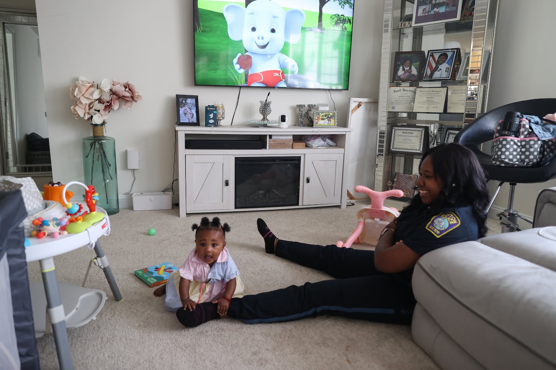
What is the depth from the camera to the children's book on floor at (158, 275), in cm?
206.8
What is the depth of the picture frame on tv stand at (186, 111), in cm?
330.3
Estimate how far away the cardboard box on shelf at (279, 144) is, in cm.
334.4
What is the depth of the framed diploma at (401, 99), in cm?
354.9
